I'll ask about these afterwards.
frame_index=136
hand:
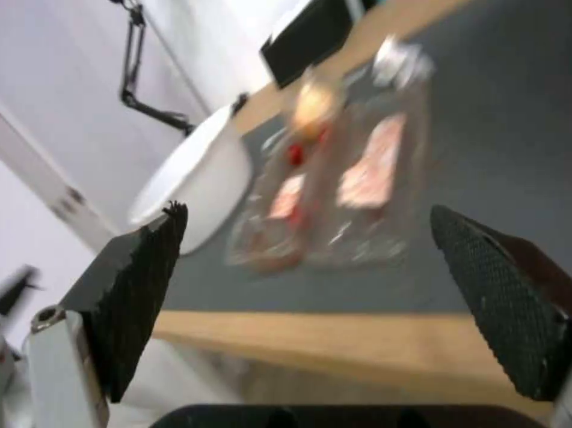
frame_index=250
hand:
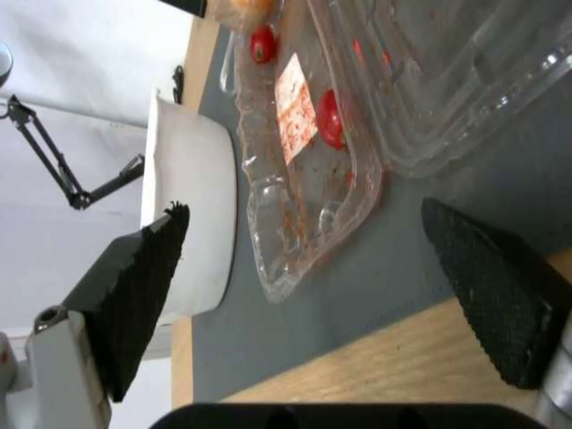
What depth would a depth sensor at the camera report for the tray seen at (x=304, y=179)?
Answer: 7.5 inches.
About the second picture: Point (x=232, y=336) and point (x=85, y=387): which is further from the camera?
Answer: Point (x=232, y=336).
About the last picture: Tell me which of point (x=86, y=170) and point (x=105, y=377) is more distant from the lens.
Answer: Point (x=86, y=170).
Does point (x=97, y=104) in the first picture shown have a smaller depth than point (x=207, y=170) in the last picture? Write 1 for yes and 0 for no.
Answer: 0
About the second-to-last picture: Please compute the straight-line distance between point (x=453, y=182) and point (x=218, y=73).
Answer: 36.3 inches.
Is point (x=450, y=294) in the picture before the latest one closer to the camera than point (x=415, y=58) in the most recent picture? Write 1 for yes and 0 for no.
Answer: 0
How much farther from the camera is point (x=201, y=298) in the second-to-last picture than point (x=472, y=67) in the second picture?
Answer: 11.2 inches.
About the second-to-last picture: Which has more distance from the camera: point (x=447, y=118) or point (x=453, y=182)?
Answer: Point (x=447, y=118).
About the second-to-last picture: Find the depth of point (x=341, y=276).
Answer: 10.4 inches.
